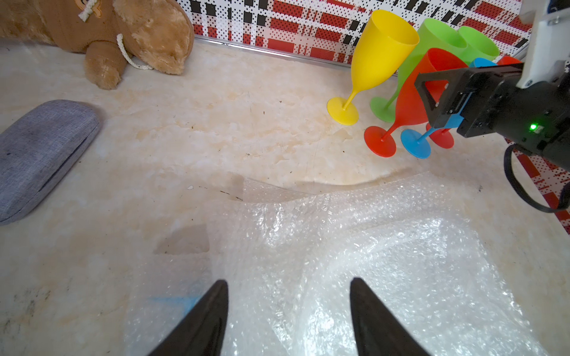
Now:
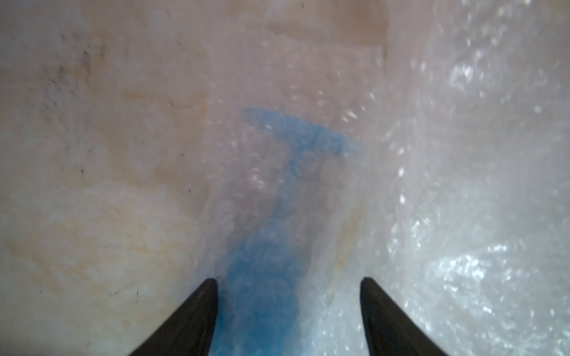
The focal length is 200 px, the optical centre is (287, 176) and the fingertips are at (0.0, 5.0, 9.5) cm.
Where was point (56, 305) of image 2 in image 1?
out of view
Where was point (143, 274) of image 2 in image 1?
out of view
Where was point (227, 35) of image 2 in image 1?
[144, 252]
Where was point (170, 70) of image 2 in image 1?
[102, 288]
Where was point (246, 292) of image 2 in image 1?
out of view
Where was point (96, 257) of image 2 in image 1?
out of view
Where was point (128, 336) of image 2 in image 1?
out of view
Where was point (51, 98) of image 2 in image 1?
out of view
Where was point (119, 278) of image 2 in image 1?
out of view
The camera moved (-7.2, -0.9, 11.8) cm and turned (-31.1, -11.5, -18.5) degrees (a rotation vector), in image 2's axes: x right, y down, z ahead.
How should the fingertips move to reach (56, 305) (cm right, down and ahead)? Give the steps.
Match in image 1: out of view, so can't triangulate
Depth ≈ 15.4 cm
Right of the camera ≈ -17.9 cm
Down from the camera ≈ 9.3 cm
Offset = (right, down, depth) - fingertips = (-17.9, 9.3, 15.4) - (0.0, 5.0, 9.5) = (-17.9, 4.3, 5.9) cm
If I closed now, would that point be between the fingertips? no
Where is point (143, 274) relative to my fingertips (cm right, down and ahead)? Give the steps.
Match in image 1: out of view, so can't triangulate
Depth ≈ 15.9 cm
Right of the camera ≈ -11.5 cm
Down from the camera ≈ 7.4 cm
Offset = (right, down, depth) - fingertips = (-11.5, 7.4, 15.9) - (0.0, 5.0, 9.5) = (-11.5, 2.4, 6.4) cm
If I closed now, would that point be between the fingertips? no
